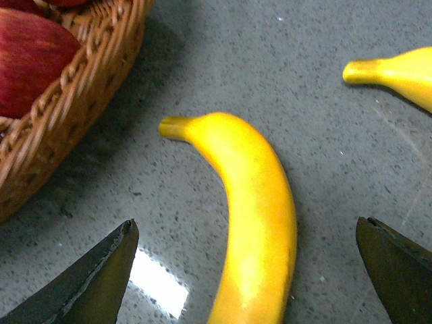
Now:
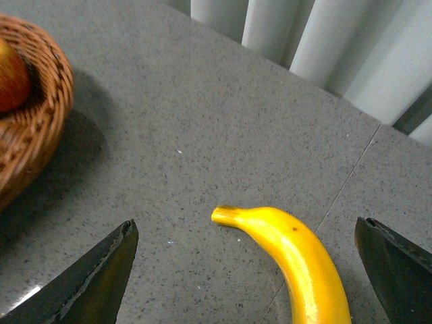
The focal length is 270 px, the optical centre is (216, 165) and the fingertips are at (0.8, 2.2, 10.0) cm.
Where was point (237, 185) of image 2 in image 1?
[362, 44]
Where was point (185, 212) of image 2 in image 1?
[305, 79]
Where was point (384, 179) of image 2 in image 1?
out of view
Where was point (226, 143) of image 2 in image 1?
[336, 1]
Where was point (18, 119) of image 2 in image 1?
[97, 10]
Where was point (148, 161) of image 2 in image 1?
[248, 34]
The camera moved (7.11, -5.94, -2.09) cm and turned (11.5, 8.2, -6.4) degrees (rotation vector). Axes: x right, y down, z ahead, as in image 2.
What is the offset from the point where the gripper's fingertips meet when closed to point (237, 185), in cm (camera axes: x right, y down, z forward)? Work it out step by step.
In image 1: (362, 44)
Lens distortion: small
Without the rotation = (362, 44) rotated by (-11.5, -8.2, 6.4) degrees = (317, 122)
Shift in x = 317 - 237 = 80 px
Pixels from centre = 317 - 216 = 101 px
Depth = (focal length * move right - pixels from centre * move ahead) / shift = (270 * 7.11 - 101 * (-2.09)) / 80 = (1919.7 - (-211.09)) / 80 = 2130.79 / 80 = 26.6 cm
Right of the camera = (x - centre x) * depth / focal length = (237 - 216) * 26.6 / 270 = 2.1 cm
Down from the camera = (y - centre y) * depth / focal length = (185 - 165) * 26.6 / 270 = 2.0 cm
Offset = (right, down, depth) - fingertips = (2.1, 2.0, 26.6) - (0.8, 2.2, 10.0) = (1.3, -0.2, 16.6) cm
Between the fingers? no
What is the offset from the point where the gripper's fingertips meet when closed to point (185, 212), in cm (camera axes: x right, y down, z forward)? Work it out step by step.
In image 1: (305, 79)
Lens distortion: small
Without the rotation = (305, 79) rotated by (-11.5, -8.2, 6.4) degrees = (267, 145)
Shift in x = 267 - 185 = 82 px
Pixels from centre = 267 - 216 = 51 px
Depth = (focal length * move right - pixels from centre * move ahead) / shift = (270 * 7.11 - 51 * (-2.09)) / 82 = (1919.7 - (-106.59)) / 82 = 2026.29 / 82 = 24.7 cm
Right of the camera = (x - centre x) * depth / focal length = (185 - 216) * 24.7 / 270 = -2.8 cm
Down from the camera = (y - centre y) * depth / focal length = (212 - 165) * 24.7 / 270 = 4.3 cm
Offset = (right, down, depth) - fingertips = (-2.8, 4.3, 24.7) - (0.8, 2.2, 10.0) = (-3.6, 2.1, 14.7) cm
Between the fingers? no
